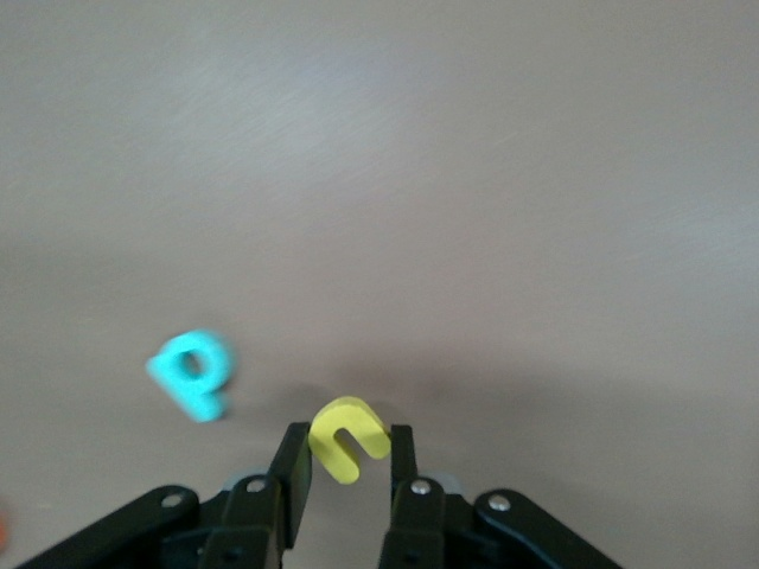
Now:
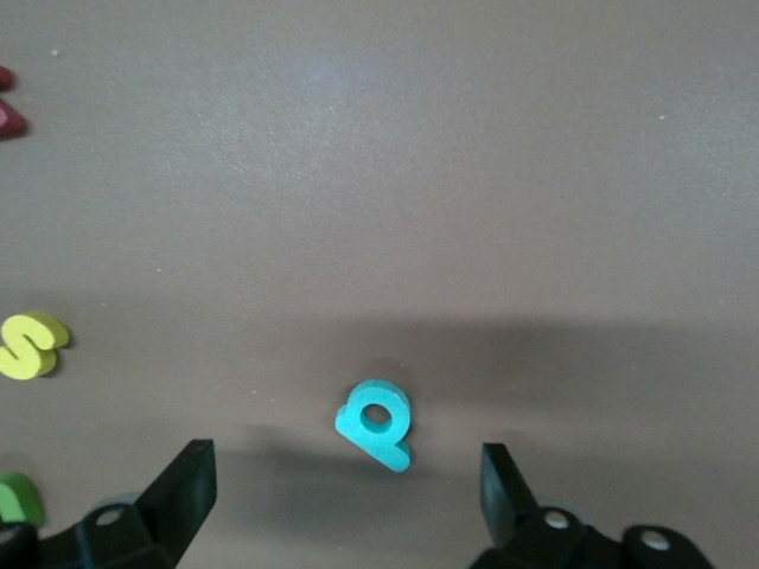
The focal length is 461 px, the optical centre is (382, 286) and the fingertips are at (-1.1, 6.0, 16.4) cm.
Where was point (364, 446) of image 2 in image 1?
[173, 390]
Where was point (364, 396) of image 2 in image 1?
[186, 343]
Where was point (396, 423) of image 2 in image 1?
[210, 375]
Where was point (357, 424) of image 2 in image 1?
[170, 368]
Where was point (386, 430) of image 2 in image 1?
[197, 380]
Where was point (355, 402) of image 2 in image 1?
[175, 346]
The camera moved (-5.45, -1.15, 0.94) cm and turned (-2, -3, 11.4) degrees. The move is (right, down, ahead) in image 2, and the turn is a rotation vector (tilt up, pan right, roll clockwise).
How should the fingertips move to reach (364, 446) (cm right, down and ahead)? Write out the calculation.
In image 1: (173, 390)
Lens distortion: small
Without the rotation = (173, 390) rotated by (2, 3, -11.4) degrees = (225, 407)
Parallax in x = 225 - 364 = -139 px
Pixels from centre = 225 - 382 = -157 px
Depth = (focal length × move right - pixels from centre × move ahead) / parallax = (461 × (-5.45) - (-157) × 0.94) / (-139) = (-2512.45 - (-147.58)) / (-139) = -2364.87 / (-139) = 17.0 cm
Right of the camera = (x - centre x) × depth / focal length = (364 - 382) × 17.0 / 461 = -0.7 cm
Down from the camera = (y - centre y) × depth / focal length = (446 - 286) × 17.0 / 461 = 5.9 cm
From the fingertips = (right, down, depth) - fingertips = (-0.7, 5.9, 17.0) - (-1.1, 6.0, 16.4) = (0.4, -0.1, 0.6) cm
Would closing now pinch that exact spot? maybe
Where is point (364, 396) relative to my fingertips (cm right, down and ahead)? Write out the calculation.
In image 1: (186, 343)
Lens distortion: small
Without the rotation = (186, 343) rotated by (2, 3, -11.4) degrees = (228, 360)
Parallax in x = 228 - 364 = -136 px
Pixels from centre = 228 - 382 = -154 px
Depth = (focal length × move right - pixels from centre × move ahead) / parallax = (461 × (-5.45) - (-154) × 0.94) / (-136) = (-2512.45 - (-144.76)) / (-136) = -2367.69 / (-136) = 17.4 cm
Right of the camera = (x - centre x) × depth / focal length = (364 - 382) × 17.4 / 461 = -0.7 cm
Down from the camera = (y - centre y) × depth / focal length = (396 - 286) × 17.4 / 461 = 4.2 cm
From the fingertips = (right, down, depth) - fingertips = (-0.7, 4.2, 17.4) - (-1.1, 6.0, 16.4) = (0.4, -1.8, 1.0) cm
Would closing now pinch that exact spot? maybe
